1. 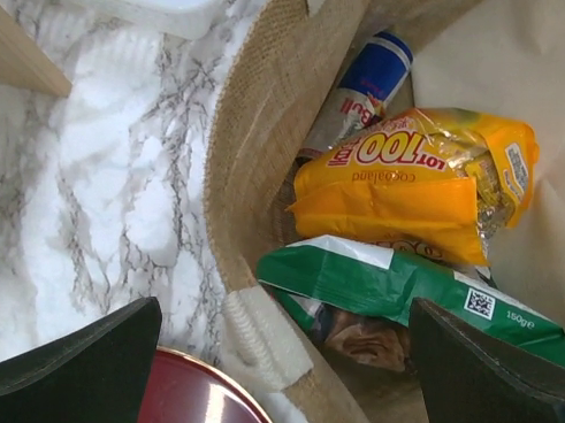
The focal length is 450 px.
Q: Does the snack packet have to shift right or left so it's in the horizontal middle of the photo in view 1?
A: left
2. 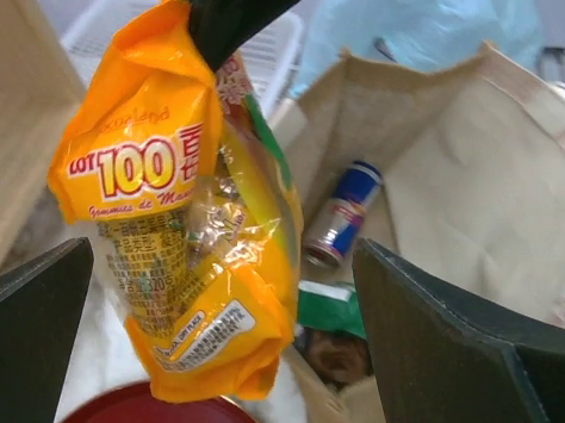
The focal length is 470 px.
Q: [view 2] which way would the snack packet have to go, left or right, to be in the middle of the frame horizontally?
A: right
